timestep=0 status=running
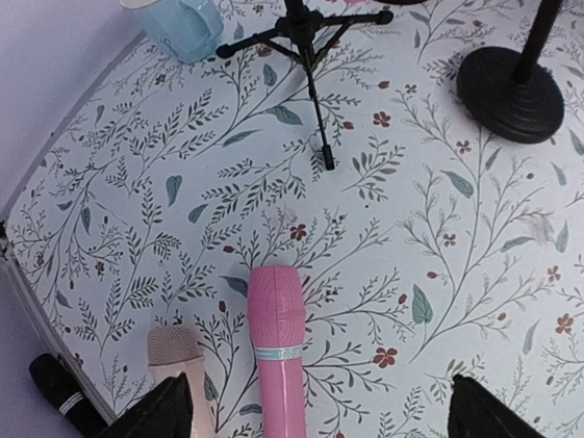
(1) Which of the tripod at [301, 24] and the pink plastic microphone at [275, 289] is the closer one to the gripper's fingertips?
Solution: the pink plastic microphone
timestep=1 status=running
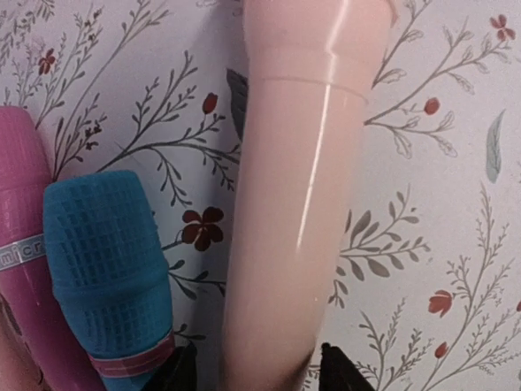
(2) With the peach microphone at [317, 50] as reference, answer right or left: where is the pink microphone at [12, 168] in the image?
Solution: left
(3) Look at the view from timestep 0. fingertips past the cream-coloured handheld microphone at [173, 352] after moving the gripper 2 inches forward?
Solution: no
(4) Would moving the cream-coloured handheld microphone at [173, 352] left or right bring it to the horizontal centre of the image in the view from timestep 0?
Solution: right
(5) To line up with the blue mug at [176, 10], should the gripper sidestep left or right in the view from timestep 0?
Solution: left
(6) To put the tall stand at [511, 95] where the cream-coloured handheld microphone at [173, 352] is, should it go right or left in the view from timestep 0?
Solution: left
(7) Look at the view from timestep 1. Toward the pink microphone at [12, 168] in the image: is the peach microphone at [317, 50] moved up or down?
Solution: down
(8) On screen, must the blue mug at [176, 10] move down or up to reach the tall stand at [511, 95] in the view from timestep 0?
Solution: down
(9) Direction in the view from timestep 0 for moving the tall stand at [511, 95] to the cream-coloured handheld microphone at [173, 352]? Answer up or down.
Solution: down
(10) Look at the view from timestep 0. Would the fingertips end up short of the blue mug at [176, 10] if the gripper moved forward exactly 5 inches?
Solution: yes
